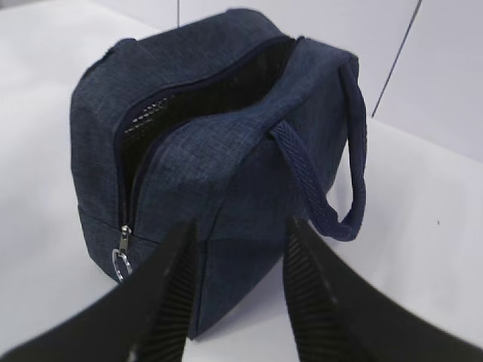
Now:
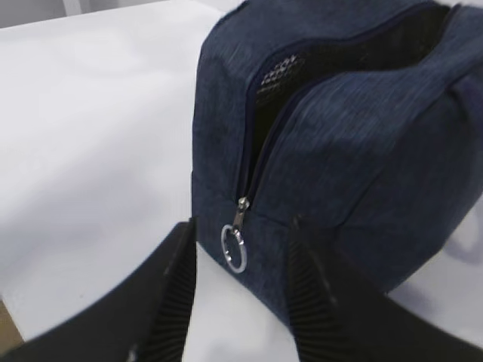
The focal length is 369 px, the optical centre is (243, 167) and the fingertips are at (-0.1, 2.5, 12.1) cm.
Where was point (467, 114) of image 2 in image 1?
[281, 152]
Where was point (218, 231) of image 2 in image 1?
[109, 254]
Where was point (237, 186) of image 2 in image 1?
[118, 216]
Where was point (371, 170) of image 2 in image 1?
[217, 200]
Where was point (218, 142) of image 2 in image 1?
[96, 181]
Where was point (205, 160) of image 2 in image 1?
[87, 196]
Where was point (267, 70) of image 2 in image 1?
[130, 120]
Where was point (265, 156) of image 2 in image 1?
[136, 193]
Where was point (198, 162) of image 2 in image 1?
[82, 198]
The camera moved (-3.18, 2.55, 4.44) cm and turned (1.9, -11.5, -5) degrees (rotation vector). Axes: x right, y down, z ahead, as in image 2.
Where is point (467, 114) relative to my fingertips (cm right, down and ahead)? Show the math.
Same point in image 1: (281, 152)
Lens distortion: small
With the camera's turn undone = (281, 152) rotated by (-1.9, 11.5, 5) degrees = (359, 171)
Disparity in x = 359 − 467 = -108 px
Pixels from centre = 359 − 243 = 116 px
Depth = (focal length × move right − pixels from centre × move ahead) ÷ disparity = (369 × (-3.18) − 116 × 4.44) ÷ (-108) = (-1173.42 − 515.04) ÷ (-108) = -1688.46 ÷ (-108) = 15.6 cm
Right of the camera = (x − centre x) × depth ÷ focal length = (467 − 243) × 15.6 ÷ 369 = 9.5 cm
Down from the camera = (y − centre y) × depth ÷ focal length = (114 − 167) × 15.6 ÷ 369 = -2.2 cm
From the fingertips = (right, down, depth) − fingertips = (9.5, -2.2, 15.6) − (-0.1, 2.5, 12.1) = (9.6, -4.7, 3.5) cm
If I closed now, would that point be between the fingertips? no
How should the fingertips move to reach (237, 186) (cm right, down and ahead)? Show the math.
Same point in image 1: (118, 216)
Lens distortion: small
With the camera's turn undone = (118, 216) rotated by (-1.9, 11.5, 5) degrees = (192, 218)
Disparity in x = 192 − 237 = -45 px
Pixels from centre = 192 − 243 = -51 px
Depth = (focal length × move right − pixels from centre × move ahead) ÷ disparity = (369 × (-3.18) − (-51) × 4.44) ÷ (-45) = (-1173.42 − (-226.44)) ÷ (-45) = -946.98 ÷ (-45) = 21.0 cm
Right of the camera = (x − centre x) × depth ÷ focal length = (237 − 243) × 21.0 ÷ 369 = -0.3 cm
Down from the camera = (y − centre y) × depth ÷ focal length = (186 − 167) × 21.0 ÷ 369 = 1.1 cm
From the fingertips = (right, down, depth) − fingertips = (-0.3, 1.1, 21.0) − (-0.1, 2.5, 12.1) = (-0.2, -1.4, 8.9) cm
If I closed now, would that point be between the fingertips? no
